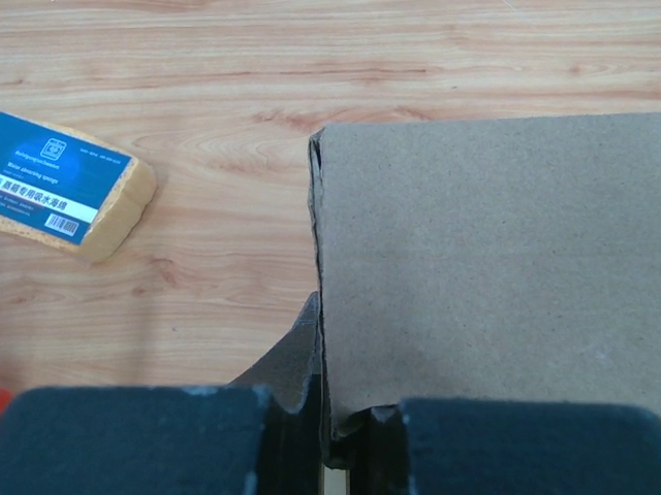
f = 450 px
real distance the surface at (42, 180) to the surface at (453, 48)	11.0 in.
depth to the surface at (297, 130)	11.9 in.
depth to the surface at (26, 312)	10.8 in.
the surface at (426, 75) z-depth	12.1 in.
